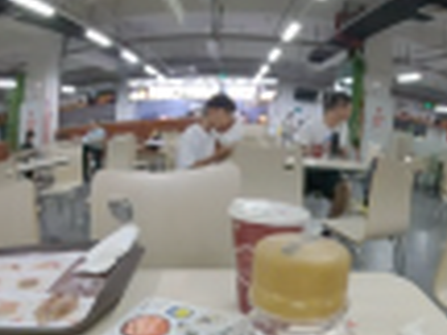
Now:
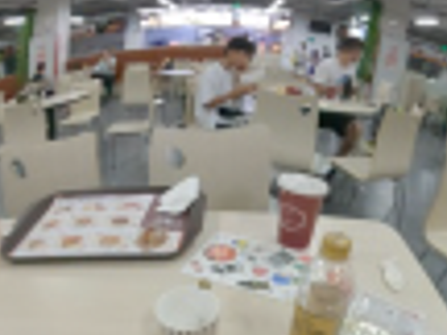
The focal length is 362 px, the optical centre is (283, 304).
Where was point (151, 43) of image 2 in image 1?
[140, 116]
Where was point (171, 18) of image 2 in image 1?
[160, 91]
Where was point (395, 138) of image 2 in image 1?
[389, 190]
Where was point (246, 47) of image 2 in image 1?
[225, 105]
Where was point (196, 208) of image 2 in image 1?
[123, 265]
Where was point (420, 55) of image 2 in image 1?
[404, 117]
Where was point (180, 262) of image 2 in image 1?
out of view
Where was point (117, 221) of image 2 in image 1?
[26, 284]
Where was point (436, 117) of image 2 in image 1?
[427, 176]
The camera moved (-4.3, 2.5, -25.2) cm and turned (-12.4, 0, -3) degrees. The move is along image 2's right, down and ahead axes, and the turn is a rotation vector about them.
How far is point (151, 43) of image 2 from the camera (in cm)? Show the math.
In image 1: (140, 116)
Lens distortion: too large to triangulate
Depth ≈ 538.9 cm
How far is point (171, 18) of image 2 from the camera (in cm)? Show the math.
In image 1: (160, 91)
Lens distortion: too large to triangulate
Depth ≈ 519.4 cm
